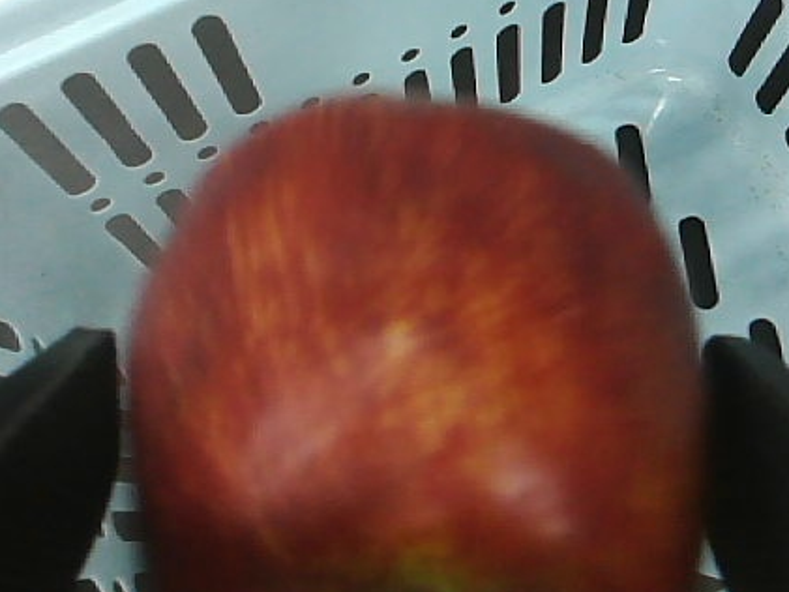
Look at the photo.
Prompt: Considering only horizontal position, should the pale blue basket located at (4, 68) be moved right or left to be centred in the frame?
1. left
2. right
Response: 2. right

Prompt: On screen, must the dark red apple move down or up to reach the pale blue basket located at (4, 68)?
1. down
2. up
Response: 2. up

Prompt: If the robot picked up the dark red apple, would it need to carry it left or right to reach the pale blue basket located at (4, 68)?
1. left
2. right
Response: 1. left

